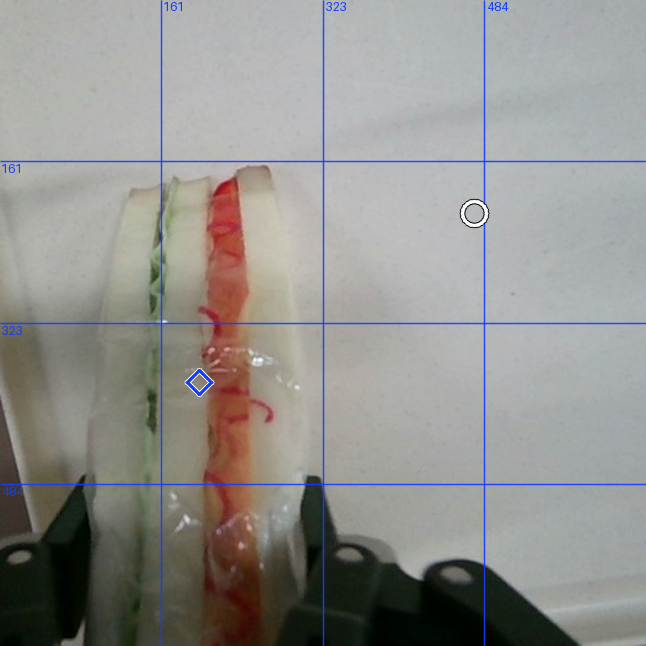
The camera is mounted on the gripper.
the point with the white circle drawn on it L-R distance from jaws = Right: 0.09 metres
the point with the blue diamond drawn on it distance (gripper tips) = 0.04 metres
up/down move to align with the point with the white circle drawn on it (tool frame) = Up: 0.08 metres
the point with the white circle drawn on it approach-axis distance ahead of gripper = 0.05 metres
